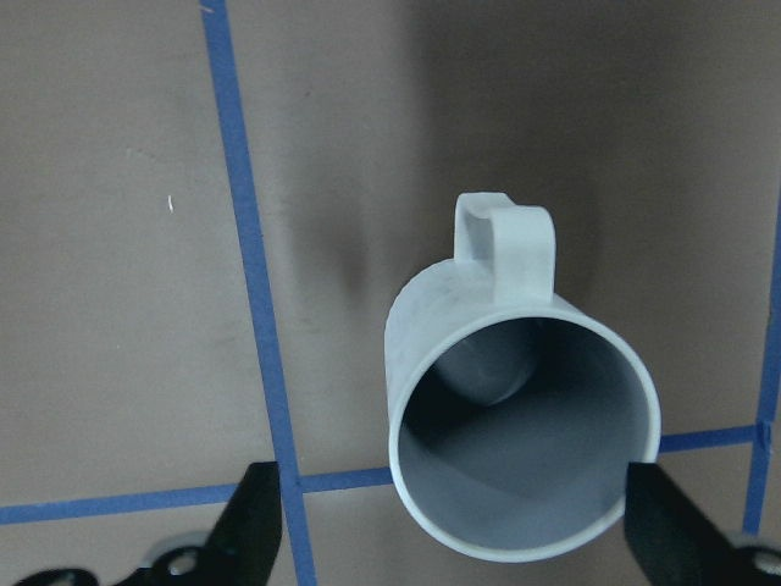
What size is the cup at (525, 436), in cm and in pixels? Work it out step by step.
True size ~ 12.3 cm
Edge pixels: (421, 272), (590, 539)
Size in pixels = sqrt((590 - 421)**2 + (539 - 272)**2) = 316 px
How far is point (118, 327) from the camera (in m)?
0.27
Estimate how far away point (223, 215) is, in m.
0.25
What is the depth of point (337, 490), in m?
0.30
